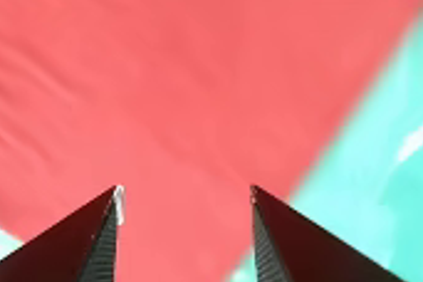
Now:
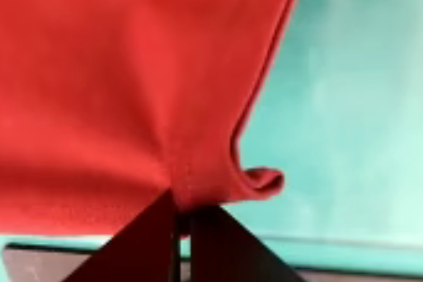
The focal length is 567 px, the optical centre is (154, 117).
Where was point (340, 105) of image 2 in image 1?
out of view
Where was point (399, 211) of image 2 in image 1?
out of view
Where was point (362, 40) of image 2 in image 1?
out of view
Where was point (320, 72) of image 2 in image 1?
out of view
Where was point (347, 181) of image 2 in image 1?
out of view
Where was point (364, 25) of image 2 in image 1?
out of view
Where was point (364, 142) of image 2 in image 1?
out of view
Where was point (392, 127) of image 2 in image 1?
out of view
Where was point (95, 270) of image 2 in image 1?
on the gripper
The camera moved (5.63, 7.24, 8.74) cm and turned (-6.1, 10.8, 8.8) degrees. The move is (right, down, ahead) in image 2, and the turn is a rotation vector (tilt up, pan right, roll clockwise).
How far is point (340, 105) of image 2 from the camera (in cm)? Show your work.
Same point in image 1: out of view, so can't triangulate
Estimated depth: about 22.3 cm
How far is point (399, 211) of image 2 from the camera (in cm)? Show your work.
Same point in image 1: out of view, so can't triangulate
Estimated depth: about 24.8 cm
